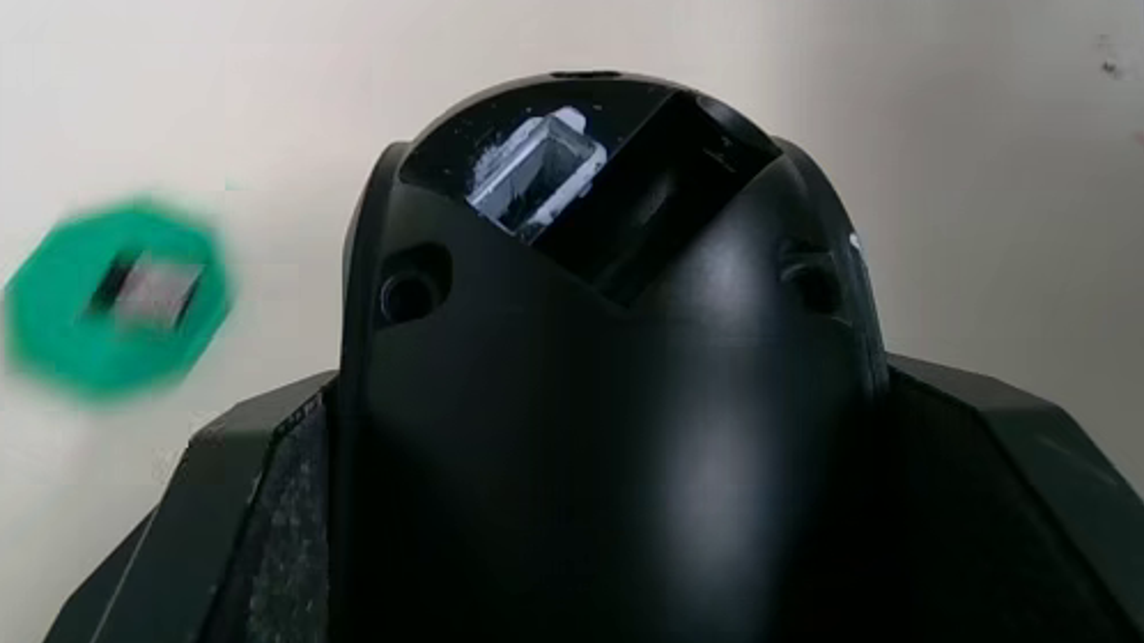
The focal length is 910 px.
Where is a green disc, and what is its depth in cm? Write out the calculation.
Pixel: (118, 299)
Endpoints: (8, 331), (224, 270)
Span in pixels = √((224 - 8)² + (331 - 270)²) = 224 px
Real span ≈ 4.5 cm
Depth = focal length × real span / span in pixels = 910 × 4.5 / 224 = 18.3 cm
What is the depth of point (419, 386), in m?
0.086
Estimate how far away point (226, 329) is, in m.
0.184
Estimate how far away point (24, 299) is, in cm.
18.6
